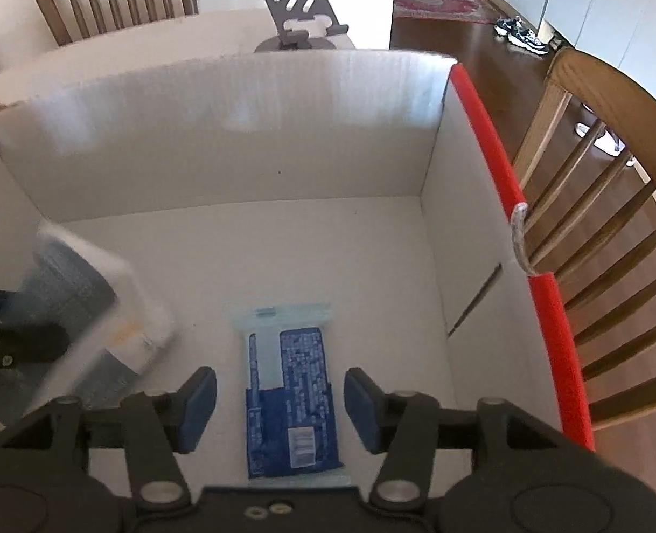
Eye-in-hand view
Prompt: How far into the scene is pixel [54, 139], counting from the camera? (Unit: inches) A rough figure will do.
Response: 8

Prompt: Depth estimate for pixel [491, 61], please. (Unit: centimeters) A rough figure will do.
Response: 177

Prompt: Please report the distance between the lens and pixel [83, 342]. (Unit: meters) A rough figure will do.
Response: 0.17

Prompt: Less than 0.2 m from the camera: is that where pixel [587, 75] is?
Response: no

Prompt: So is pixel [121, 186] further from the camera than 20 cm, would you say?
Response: yes

